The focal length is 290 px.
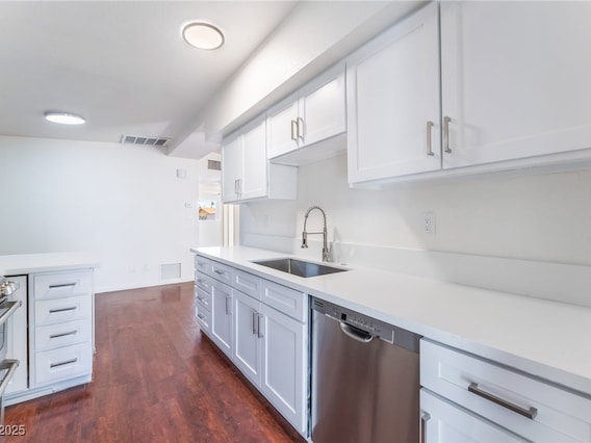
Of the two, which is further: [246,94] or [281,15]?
[246,94]

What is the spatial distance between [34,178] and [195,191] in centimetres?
224

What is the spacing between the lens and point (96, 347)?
277 centimetres

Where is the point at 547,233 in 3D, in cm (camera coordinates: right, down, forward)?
(101, 5, 115)

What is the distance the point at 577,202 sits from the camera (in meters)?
1.08

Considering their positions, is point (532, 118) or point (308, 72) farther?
point (308, 72)

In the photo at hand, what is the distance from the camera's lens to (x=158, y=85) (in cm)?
275

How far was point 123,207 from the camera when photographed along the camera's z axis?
16.0ft

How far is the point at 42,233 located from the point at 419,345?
541 cm

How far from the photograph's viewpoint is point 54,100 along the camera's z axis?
3.04m

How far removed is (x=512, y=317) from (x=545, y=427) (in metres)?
0.35

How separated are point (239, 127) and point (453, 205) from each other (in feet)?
6.74

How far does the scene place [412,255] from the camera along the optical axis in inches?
64.3

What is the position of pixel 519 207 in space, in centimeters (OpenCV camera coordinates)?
(95, -6, 123)

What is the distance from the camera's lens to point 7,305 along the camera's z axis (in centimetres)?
161

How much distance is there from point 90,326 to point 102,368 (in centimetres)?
48

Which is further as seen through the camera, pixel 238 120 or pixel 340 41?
pixel 238 120

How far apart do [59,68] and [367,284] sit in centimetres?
291

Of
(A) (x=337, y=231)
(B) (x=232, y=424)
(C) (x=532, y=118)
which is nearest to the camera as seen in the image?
(C) (x=532, y=118)

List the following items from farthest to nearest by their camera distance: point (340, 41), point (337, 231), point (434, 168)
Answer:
point (337, 231) > point (340, 41) > point (434, 168)

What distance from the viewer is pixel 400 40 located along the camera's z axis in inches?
51.2

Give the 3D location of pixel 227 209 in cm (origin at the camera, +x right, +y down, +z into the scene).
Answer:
(-172, -31, 747)

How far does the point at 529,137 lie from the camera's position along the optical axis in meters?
0.93
